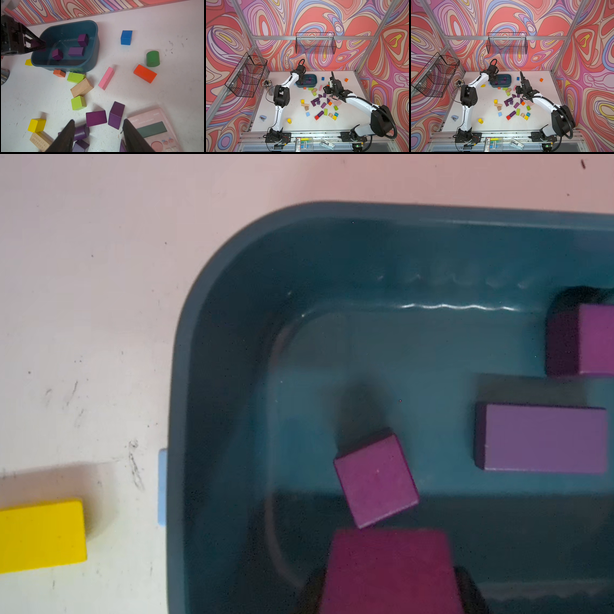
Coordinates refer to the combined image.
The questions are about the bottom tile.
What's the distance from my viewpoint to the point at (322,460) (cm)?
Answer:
18 cm.
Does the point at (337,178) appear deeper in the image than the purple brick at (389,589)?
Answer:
Yes.
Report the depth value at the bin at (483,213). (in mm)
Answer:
107 mm.
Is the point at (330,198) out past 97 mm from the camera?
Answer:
Yes.
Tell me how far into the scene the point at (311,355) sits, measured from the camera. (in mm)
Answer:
178 mm.
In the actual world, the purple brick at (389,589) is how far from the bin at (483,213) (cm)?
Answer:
11 cm.
